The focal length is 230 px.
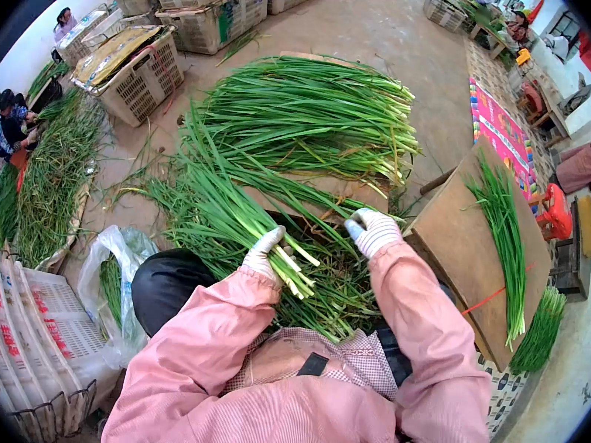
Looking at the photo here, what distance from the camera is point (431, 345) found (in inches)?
9.17

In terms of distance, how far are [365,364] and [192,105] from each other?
674mm

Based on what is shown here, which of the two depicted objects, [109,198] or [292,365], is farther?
[109,198]

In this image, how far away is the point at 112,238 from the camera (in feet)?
2.01

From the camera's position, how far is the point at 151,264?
13.29 inches

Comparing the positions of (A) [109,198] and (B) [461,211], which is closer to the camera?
(B) [461,211]

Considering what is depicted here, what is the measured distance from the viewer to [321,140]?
445mm

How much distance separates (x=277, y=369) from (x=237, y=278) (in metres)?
0.17

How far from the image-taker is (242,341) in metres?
0.29

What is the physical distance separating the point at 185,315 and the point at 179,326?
2.1cm

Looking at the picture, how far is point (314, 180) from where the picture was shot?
0.48 m

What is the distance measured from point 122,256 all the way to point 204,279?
1.422ft

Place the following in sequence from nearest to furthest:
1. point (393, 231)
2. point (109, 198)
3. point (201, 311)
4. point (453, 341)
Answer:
point (453, 341), point (201, 311), point (393, 231), point (109, 198)

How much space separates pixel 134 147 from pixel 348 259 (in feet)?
3.58

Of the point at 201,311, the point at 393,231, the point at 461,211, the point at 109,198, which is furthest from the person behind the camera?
the point at 109,198

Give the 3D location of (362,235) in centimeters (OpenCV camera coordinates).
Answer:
(11.3, 2.4, 37.2)

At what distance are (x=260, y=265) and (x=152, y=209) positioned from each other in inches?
27.33

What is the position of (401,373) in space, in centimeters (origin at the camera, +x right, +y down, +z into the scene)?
(20.1, 29.0, 32.7)

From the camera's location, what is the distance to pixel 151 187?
0.81 meters

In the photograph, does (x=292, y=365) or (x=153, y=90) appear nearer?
(x=292, y=365)

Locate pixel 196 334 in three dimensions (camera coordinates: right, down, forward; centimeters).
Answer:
(-13.5, 15.4, 26.1)

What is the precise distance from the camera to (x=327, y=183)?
0.48m

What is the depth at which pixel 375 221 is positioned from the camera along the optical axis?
36.8cm
